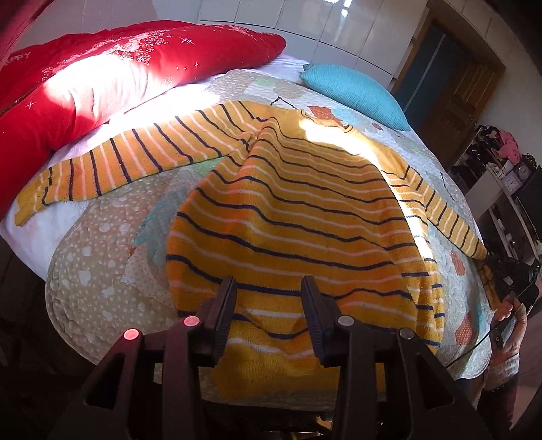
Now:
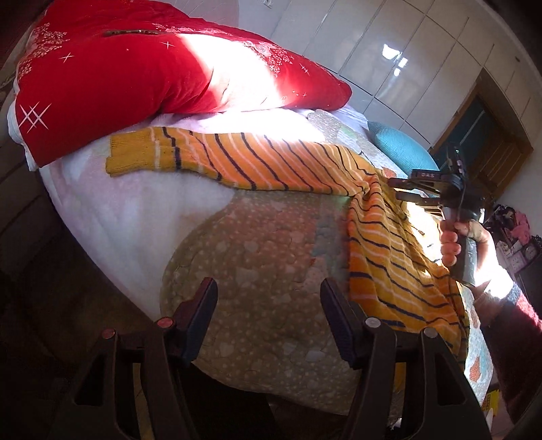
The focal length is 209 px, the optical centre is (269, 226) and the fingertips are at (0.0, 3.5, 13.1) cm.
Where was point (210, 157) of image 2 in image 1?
[75, 180]
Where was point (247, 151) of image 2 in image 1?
[112, 154]
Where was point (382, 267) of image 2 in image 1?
[229, 237]
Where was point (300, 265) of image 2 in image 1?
[120, 258]
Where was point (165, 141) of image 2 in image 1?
[44, 183]
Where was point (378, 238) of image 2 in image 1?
[239, 198]
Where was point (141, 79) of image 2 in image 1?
[18, 146]
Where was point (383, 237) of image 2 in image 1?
[246, 194]
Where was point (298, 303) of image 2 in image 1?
[120, 295]
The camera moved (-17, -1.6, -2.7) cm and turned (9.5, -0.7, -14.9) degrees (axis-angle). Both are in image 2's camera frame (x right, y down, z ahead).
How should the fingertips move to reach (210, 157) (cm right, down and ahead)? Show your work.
In image 1: (75, 180)
Lens distortion: too large to triangulate
Estimated depth ≈ 23.2 cm
Right of the camera ≈ -6.9 cm
Down from the camera ≈ -8.3 cm
Offset = (right, down, depth) - fingertips = (-6.9, -8.3, 23.2) - (0.0, 3.5, 13.1) = (-6.9, -11.8, 10.1) cm
Between the fingers? no
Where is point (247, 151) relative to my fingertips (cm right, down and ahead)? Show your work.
In image 1: (112, 154)
Lens distortion: too large to triangulate
Estimated depth ≈ 28.1 cm
Right of the camera ≈ -3.1 cm
Down from the camera ≈ -10.6 cm
Offset = (right, down, depth) - fingertips = (-3.1, -10.6, 28.1) - (0.0, 3.5, 13.1) = (-3.1, -14.1, 15.0) cm
Between the fingers? no
